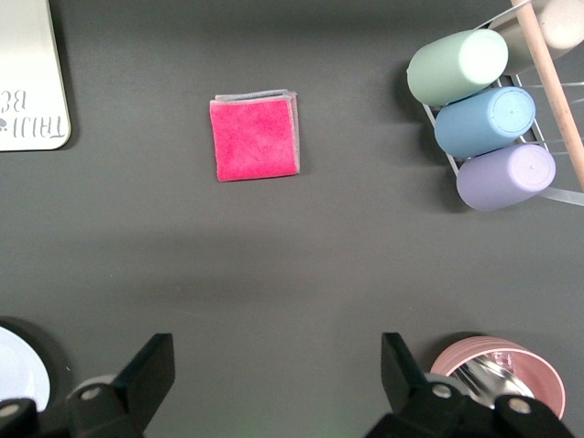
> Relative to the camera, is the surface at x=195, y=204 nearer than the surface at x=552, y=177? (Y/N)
N
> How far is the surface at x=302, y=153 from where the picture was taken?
The z-distance from the camera to the surface at x=302, y=153 is 20.9 inches.
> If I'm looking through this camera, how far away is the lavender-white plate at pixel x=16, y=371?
The lavender-white plate at pixel x=16, y=371 appears at a camera distance of 23.9 inches.
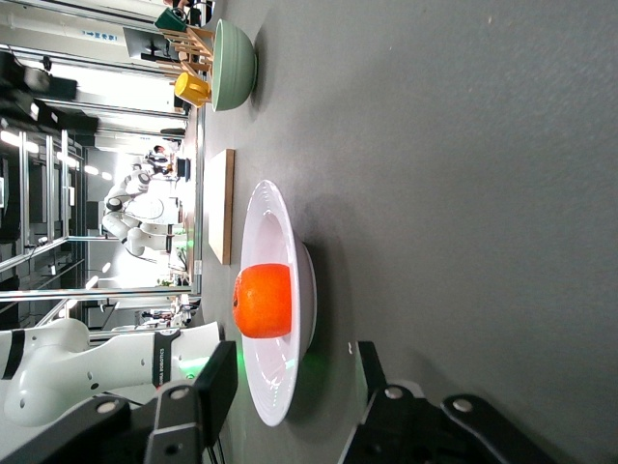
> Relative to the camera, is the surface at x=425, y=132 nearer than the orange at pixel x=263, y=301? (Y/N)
Y
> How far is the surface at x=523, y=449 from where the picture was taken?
The z-distance from the camera to the surface at x=523, y=449 is 3.5 inches.
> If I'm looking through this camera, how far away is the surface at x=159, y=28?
The surface at x=159, y=28 appears at a camera distance of 42.4 inches.
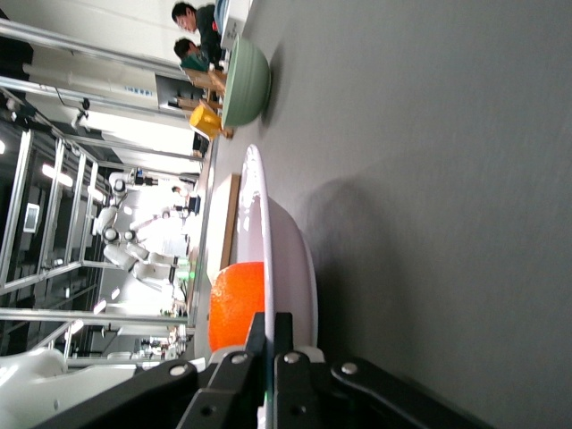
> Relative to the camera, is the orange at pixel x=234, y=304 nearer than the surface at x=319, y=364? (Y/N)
N
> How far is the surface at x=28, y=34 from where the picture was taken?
The z-distance from the camera to the surface at x=28, y=34 is 47.9 inches.
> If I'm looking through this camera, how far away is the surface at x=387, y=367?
The surface at x=387, y=367 appears at a camera distance of 5.9 inches.
